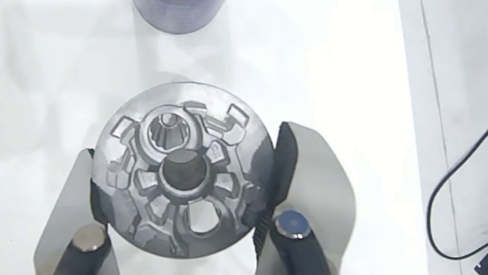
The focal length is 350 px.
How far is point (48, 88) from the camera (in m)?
0.165
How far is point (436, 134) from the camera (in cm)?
79.3
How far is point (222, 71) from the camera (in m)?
0.167
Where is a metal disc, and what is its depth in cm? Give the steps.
Pixel: (183, 172)
Endpoints: (93, 170), (272, 170)
Span in pixels = 272 − 93 = 179 px
True span ≈ 5.5 cm
Depth = focal length × true span / span in pixels = 350 × 5.5 / 179 = 10.8 cm
